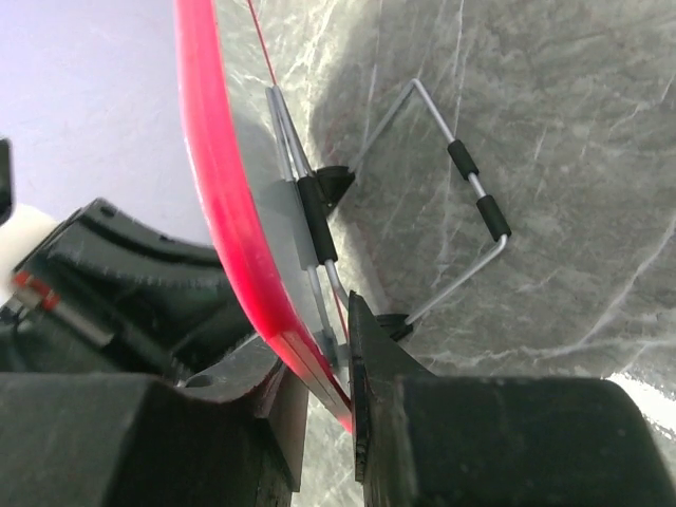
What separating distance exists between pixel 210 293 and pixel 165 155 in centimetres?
62.0

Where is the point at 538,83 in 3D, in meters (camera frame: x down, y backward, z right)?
(-0.090, -0.220, 0.103)

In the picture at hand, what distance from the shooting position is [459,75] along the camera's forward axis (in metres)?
0.269

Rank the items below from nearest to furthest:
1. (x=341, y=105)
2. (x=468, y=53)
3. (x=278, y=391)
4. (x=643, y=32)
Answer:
(x=278, y=391) → (x=643, y=32) → (x=468, y=53) → (x=341, y=105)

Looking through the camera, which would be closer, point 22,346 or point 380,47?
point 22,346

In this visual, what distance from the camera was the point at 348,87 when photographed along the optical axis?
392 millimetres

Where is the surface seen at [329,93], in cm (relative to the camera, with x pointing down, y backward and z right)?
(-16.2, -42.4, -1.8)

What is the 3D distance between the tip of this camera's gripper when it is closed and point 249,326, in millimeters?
96

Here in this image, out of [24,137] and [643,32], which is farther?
[24,137]

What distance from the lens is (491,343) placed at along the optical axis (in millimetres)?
240

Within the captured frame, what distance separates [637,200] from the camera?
0.178 m

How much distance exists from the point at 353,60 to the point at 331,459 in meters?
0.376

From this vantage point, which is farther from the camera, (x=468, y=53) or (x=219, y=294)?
(x=468, y=53)

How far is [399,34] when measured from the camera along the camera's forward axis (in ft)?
1.069

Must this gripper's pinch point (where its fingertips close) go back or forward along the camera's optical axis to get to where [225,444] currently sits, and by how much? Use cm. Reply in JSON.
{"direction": "back", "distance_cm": 9.7}

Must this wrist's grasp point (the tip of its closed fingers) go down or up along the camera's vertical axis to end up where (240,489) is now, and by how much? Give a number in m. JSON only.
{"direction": "down", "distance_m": 0.016}

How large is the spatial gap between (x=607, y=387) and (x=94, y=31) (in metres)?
0.818

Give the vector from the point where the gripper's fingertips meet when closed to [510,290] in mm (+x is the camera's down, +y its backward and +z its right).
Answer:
(4, -82, 97)

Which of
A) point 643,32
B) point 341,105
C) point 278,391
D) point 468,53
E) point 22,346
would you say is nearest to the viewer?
point 278,391

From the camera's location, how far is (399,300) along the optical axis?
12.36 inches

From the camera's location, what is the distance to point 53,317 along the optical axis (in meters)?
0.183

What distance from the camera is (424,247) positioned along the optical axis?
29.3 centimetres

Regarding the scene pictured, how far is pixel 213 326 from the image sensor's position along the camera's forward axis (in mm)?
222

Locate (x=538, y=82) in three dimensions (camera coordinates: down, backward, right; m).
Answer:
(-0.090, -0.220, 0.103)

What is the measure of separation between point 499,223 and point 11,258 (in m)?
0.241

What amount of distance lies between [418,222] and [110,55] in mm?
636

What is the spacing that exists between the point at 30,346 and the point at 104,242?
6.7 centimetres
